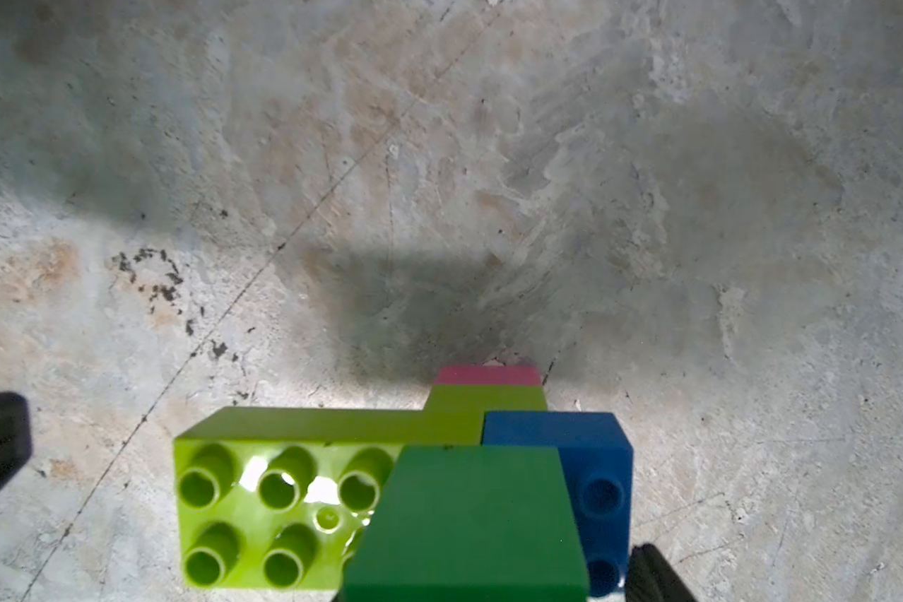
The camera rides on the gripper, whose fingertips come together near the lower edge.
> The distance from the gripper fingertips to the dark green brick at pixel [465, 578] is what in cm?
That's about 4.2 centimeters.
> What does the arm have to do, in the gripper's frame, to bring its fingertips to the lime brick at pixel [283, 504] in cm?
Approximately 4.6 centimeters to the left, 0.8 centimeters up and 0.8 centimeters forward.
